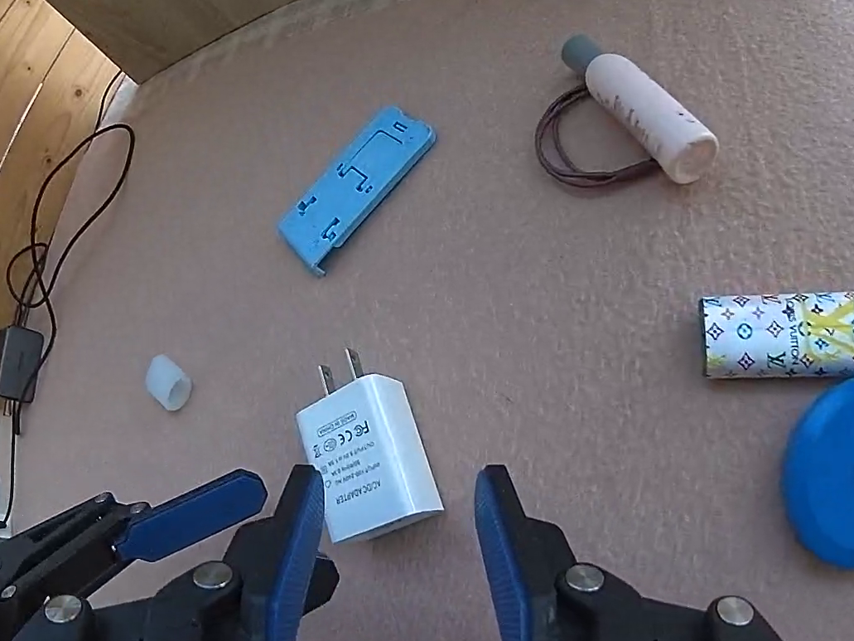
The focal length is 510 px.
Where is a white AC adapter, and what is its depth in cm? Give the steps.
Location: (364, 444)
Edges: (343, 387), (389, 531)
Apparent size = √((389 − 343)² + (531 − 387)²) = 151 px
Actual size ≈ 4.7 cm
Depth = focal length × actual size ÷ apparent size = 510 × 4.7 ÷ 151 = 15.9 cm
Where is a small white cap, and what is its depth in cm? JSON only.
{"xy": [166, 381], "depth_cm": 23.6}
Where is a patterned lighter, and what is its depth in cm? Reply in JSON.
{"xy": [806, 324], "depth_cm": 10.3}
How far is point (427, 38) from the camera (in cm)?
21.7
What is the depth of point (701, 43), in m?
0.142
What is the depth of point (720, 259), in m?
0.129
